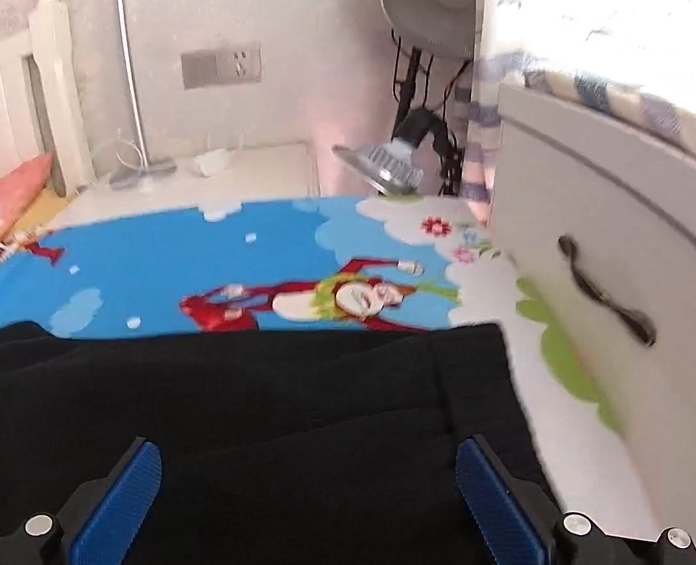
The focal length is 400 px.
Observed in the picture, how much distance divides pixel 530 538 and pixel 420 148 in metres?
0.676

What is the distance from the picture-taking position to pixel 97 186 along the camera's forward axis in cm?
73.9

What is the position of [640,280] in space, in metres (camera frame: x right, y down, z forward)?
(0.189, -0.009, 0.209)

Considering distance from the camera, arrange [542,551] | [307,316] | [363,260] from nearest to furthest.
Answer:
[542,551], [307,316], [363,260]

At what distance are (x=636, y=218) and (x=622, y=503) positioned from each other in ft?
0.578

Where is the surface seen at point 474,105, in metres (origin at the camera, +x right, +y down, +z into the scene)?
(0.167, -0.234, 0.471)

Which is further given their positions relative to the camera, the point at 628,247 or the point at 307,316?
the point at 307,316

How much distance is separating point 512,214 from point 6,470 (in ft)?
1.566

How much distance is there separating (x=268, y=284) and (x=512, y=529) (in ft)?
0.966

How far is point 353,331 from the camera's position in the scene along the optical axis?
24.4cm

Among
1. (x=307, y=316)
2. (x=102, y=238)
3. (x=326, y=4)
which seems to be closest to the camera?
(x=307, y=316)

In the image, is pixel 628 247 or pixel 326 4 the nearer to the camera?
pixel 628 247

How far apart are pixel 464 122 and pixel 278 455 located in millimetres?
682

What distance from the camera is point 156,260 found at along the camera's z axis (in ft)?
1.249

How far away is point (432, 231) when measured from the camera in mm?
430

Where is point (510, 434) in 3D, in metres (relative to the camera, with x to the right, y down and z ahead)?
(0.078, 0.069, 0.168)

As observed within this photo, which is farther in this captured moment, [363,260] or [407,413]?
[363,260]

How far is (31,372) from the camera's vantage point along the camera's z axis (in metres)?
0.204

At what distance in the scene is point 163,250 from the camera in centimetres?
39.7

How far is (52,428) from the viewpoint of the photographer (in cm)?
17.7

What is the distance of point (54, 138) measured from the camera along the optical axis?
0.703m

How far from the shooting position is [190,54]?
724mm

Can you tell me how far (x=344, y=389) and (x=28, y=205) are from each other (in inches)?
33.30
